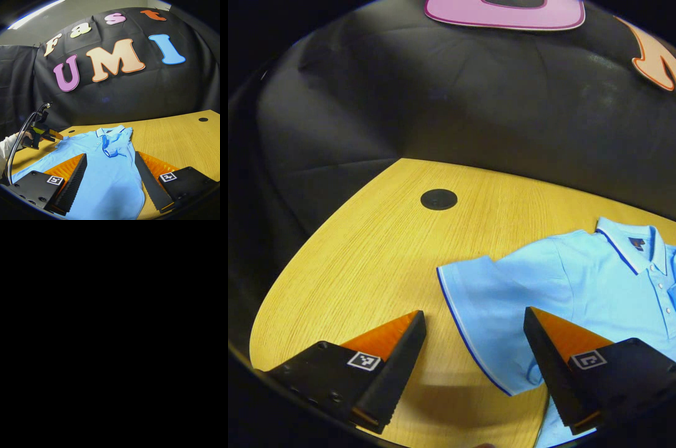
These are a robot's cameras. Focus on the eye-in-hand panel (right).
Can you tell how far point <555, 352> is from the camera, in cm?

7 cm

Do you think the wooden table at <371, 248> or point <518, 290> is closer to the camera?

point <518, 290>

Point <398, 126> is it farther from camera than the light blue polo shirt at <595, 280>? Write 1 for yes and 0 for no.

1

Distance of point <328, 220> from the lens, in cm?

25 cm

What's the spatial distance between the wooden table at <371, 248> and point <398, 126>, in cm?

27 cm

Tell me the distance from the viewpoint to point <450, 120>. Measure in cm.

30 cm

